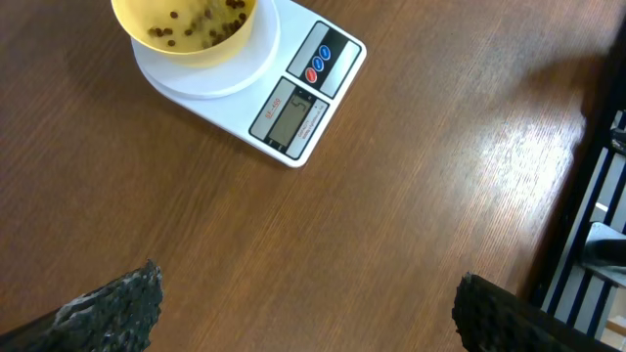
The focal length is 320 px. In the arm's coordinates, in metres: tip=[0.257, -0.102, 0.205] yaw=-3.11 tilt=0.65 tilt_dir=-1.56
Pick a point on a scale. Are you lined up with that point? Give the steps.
Scale: pixel (270, 94)
Going straight down, the gripper lands at: (308, 253)
Offset right in the image ≈ -0.039 m
Offset up in the image ≈ 0.153 m
Image right, in the arm's axes = (cos(yaw), sin(yaw)) = (cos(-3.11), sin(-3.11)) = (-1.000, -0.032)
Image up, in the arm's axes = (-sin(yaw), cos(yaw)) = (0.032, -1.000)
Move = offset right * image right + offset up * image up = -0.039 * (-1.000, -0.032) + 0.153 * (0.032, -1.000) = (0.044, -0.152) m
Goal = tip + move = (0.257, -0.102) + (0.044, -0.152) = (0.301, -0.254) m
Distance to move = sqrt(0.044^2 + (-0.152)^2) = 0.158 m
Lined up (within 0.02 m)? 0.158 >= 0.02, so no
